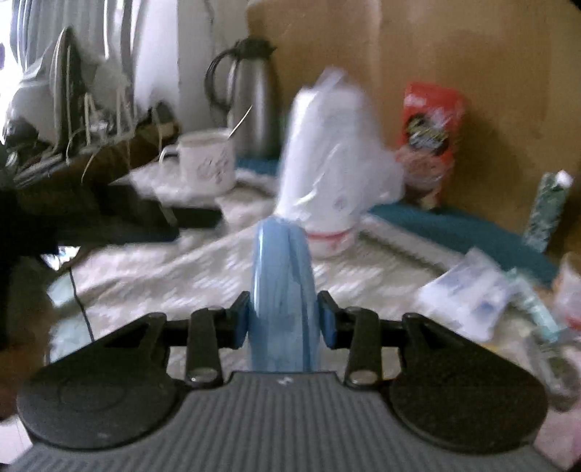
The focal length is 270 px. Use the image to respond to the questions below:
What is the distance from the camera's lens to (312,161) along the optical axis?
0.227 meters

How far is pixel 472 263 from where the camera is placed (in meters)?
0.220

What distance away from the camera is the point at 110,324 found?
0.177 m

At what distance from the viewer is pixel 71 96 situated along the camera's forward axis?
1.593 feet

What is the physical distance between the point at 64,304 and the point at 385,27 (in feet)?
2.030

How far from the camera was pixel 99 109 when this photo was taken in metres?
0.579

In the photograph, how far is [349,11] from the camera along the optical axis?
384 millimetres

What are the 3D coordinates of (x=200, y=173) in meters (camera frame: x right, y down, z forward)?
(-0.117, -0.084, 0.358)

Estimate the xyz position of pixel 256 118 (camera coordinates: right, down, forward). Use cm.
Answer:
(-5.5, -22.9, 50.2)

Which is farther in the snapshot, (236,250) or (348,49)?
(348,49)

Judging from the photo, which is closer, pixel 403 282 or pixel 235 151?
pixel 403 282

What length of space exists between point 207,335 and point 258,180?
361 millimetres

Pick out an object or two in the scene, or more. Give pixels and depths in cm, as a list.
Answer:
- white mug (211,163): 35.3 cm
- red bag (432,145): 32.0 cm

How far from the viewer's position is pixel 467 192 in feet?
1.296

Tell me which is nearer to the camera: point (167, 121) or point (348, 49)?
point (348, 49)

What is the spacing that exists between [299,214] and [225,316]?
16.8 centimetres

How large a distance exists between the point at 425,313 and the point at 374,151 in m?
0.152

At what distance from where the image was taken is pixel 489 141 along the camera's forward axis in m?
0.334
